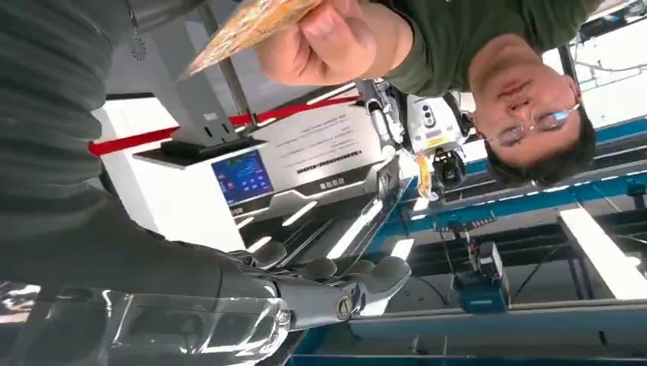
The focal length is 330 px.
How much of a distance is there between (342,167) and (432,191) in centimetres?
566.3

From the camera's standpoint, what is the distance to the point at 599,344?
2181 mm

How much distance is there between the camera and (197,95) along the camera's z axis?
1.36 metres

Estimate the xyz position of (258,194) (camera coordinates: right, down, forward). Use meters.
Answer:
(-1.668, 0.225, 8.395)

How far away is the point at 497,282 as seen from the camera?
1.93 m

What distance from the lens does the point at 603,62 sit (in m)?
3.80

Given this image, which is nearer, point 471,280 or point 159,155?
point 159,155

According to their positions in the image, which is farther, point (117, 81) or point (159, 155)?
point (117, 81)

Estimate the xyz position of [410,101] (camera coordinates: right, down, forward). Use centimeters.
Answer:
(48.2, -46.7, 182.4)

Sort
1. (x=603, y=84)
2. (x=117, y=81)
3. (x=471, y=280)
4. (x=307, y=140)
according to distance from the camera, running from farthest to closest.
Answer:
(x=307, y=140) → (x=603, y=84) → (x=117, y=81) → (x=471, y=280)

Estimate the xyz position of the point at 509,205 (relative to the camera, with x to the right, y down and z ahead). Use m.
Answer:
(2.152, 0.227, 3.801)

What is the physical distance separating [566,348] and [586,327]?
48.5 cm

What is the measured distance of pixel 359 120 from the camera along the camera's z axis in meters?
7.18

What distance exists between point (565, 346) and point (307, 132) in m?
6.30

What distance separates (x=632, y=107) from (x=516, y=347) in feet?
11.39

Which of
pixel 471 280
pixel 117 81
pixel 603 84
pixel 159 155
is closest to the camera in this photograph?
pixel 159 155

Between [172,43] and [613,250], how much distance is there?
307.4 centimetres

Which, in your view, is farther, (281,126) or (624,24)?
(281,126)

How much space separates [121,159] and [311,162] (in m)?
4.94

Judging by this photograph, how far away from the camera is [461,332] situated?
218.8 centimetres

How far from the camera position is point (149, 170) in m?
3.35

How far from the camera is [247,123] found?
189.5 centimetres

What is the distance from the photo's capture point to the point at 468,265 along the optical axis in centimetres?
216.3
